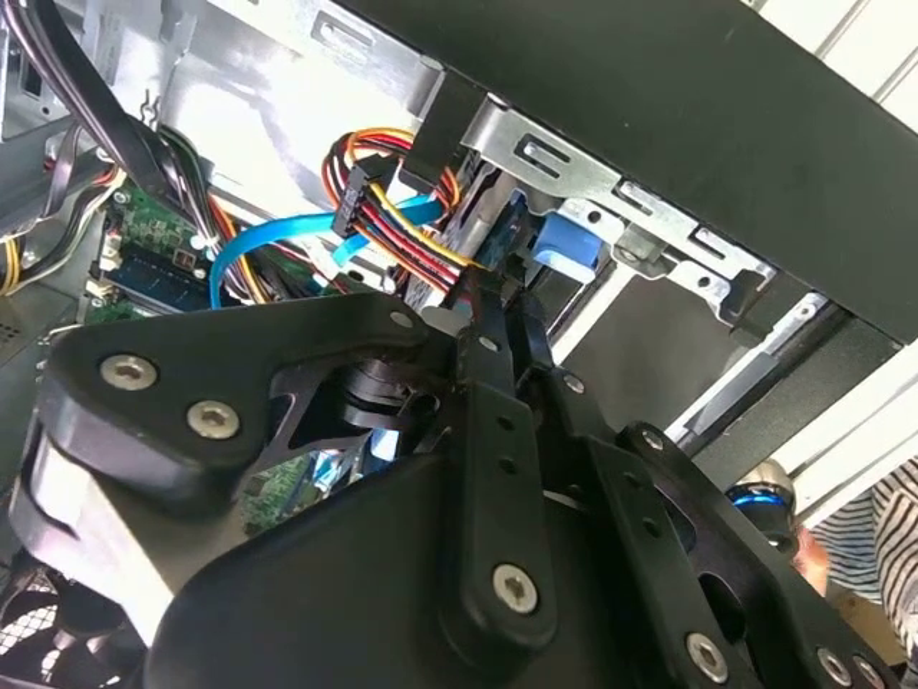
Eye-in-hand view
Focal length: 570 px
The striped sleeve has a depth from the camera of 62.8 cm.
The disk has a depth from the camera of 14.5 cm.
The breadth of the disk is about 1.7 cm.
Measured in 3D, the distance from the striped sleeve @ x=884, y=536 to the disk @ x=560, y=244 is 70.4 cm.
